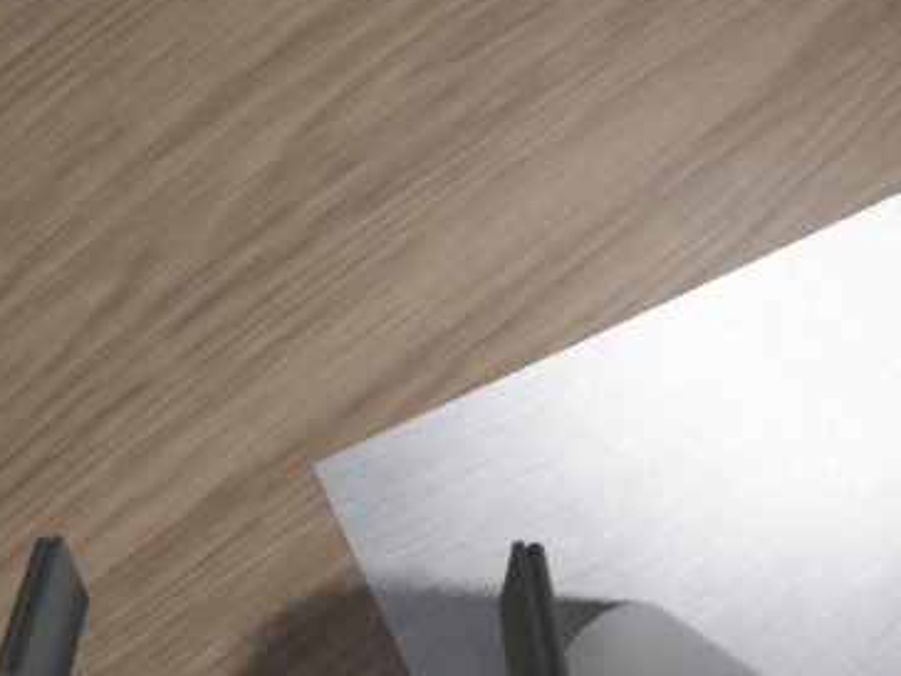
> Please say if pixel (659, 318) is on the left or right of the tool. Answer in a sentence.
It's right for pixel (659, 318).
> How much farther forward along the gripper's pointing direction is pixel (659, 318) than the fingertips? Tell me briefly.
13.7 cm in the pointing direction.
